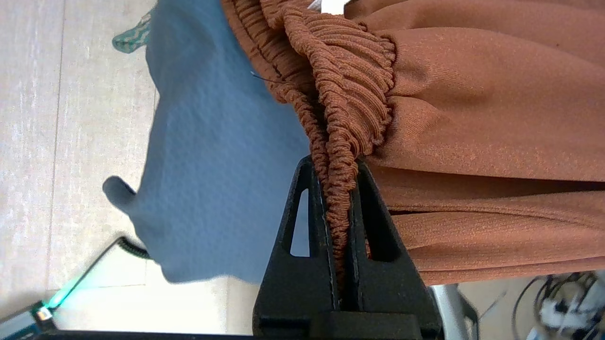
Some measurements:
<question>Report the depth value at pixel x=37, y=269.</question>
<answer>70.2 cm.</answer>
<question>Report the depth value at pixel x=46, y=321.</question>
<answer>69.1 cm.</answer>
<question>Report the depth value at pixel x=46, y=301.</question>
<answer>70.6 cm.</answer>
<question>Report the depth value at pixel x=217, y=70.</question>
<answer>23.8 cm.</answer>
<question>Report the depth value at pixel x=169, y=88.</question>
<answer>27.2 cm.</answer>
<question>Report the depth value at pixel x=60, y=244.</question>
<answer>71.6 cm.</answer>
